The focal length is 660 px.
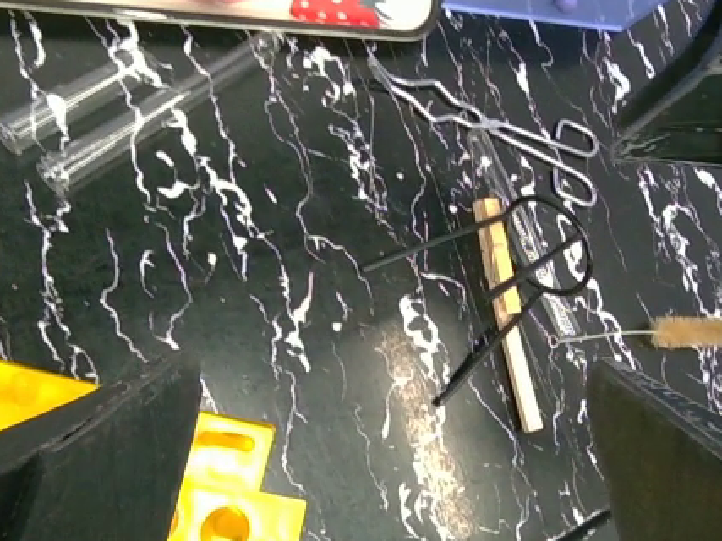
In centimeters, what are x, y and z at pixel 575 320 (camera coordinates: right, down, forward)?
(17.6, 4.1, 52.8)

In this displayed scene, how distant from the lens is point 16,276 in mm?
361

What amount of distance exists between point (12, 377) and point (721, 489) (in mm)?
334

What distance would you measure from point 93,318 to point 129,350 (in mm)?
26

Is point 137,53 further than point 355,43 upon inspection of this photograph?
No

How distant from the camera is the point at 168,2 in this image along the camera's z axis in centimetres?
42.7

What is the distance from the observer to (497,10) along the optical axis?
1.860ft

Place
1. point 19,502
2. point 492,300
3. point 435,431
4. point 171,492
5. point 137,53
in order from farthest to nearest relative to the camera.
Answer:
1. point 492,300
2. point 435,431
3. point 137,53
4. point 171,492
5. point 19,502

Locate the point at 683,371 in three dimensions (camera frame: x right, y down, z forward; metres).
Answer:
(0.291, 0.090, 0.572)

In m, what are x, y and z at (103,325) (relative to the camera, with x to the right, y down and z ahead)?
(-0.142, 0.031, 0.374)

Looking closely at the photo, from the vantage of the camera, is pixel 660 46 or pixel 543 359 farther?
pixel 660 46

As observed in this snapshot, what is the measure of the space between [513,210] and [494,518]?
22.4 cm

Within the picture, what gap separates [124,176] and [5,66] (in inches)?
3.41

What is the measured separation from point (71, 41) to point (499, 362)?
0.353 metres

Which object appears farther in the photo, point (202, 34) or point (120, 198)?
point (202, 34)

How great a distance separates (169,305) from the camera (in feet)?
1.287

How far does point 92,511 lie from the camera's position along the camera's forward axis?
0.097 metres

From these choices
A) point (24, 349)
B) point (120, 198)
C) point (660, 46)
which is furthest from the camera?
point (660, 46)

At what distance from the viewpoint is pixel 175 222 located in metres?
0.406

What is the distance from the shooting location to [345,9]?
49.5 cm

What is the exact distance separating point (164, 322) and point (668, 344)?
41.3 centimetres

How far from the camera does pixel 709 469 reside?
0.288 ft

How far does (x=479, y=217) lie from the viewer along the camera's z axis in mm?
501
